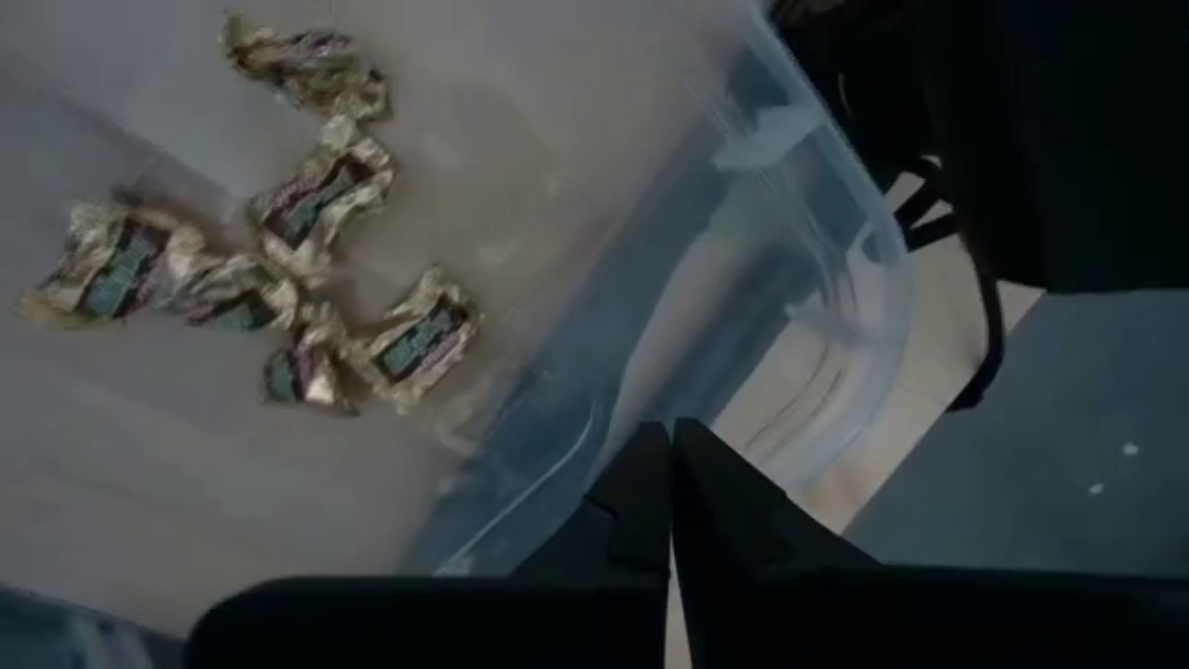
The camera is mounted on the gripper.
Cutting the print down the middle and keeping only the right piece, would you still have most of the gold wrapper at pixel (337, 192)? no
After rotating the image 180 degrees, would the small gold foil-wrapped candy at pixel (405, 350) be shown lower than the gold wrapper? no
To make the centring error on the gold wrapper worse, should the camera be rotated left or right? right
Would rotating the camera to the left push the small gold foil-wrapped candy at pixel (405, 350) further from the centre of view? no
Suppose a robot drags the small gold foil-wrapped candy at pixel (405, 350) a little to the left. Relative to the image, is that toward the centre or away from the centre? away from the centre
